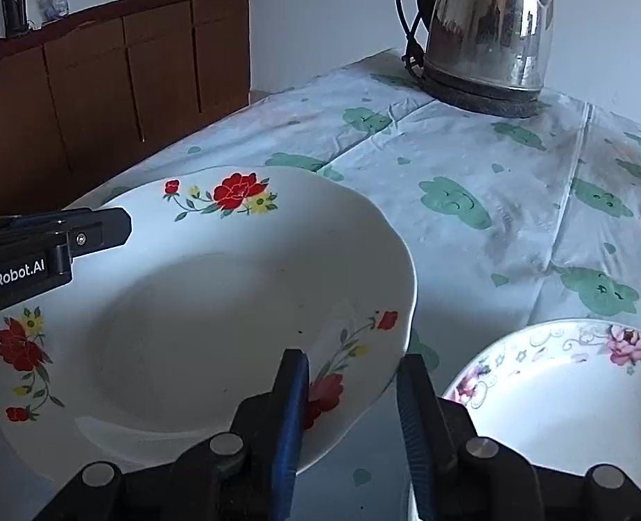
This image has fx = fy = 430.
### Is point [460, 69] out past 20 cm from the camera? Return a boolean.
True

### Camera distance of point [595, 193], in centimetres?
It's about 32.0 cm away.

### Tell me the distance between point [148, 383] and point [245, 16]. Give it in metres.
Roughly 2.374 m in a straight line.

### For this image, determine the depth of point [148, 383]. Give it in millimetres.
It's about 157 mm away.

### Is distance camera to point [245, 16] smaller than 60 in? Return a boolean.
False

